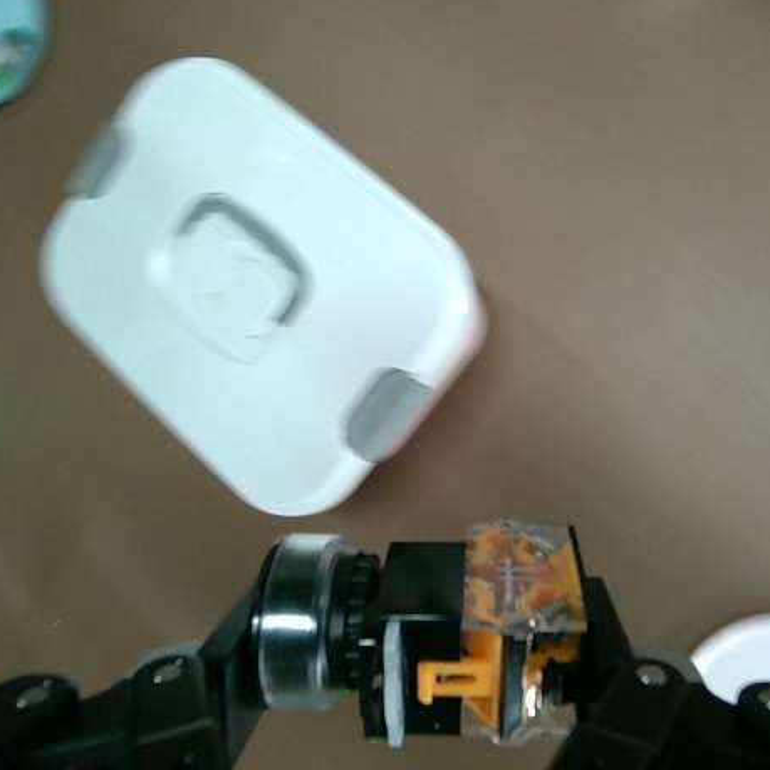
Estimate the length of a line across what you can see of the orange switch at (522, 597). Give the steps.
Real size ≈ 4.2 cm
Edges: (478, 716), (548, 528)
Apparent size = √((548 − 478)² + (716 − 528)²) = 201 px
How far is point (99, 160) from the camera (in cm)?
50.8
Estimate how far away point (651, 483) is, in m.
0.54
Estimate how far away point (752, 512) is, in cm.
51.5
